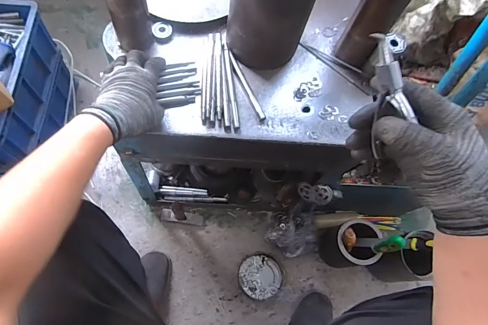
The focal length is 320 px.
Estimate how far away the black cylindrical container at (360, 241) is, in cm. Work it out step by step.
Edges: (319, 238), (382, 238)
Actual size: about 16.7 cm
Size in the image = 382 - 319 = 63 px
Distance from the camera = focal length * actual size / size in the image = 320 * 16.7 / 63 = 84.8 cm
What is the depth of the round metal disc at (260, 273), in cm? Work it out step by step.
Edges: (260, 252), (260, 301)
Actual size: about 13.4 cm
Size in the image = 301 - 252 = 49 px
Distance from the camera = focal length * actual size / size in the image = 320 * 13.4 / 49 = 87.5 cm
